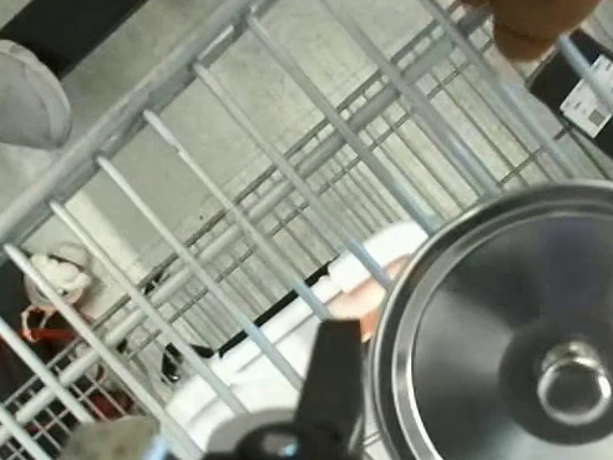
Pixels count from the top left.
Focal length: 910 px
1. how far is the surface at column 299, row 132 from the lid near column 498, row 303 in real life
77.1 cm.
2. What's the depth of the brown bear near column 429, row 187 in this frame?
I can't see the brown bear here.
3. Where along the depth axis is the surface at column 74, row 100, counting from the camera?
104.0 cm.
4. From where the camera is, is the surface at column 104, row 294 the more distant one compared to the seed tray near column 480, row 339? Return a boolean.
I don't see any seed tray in this image.
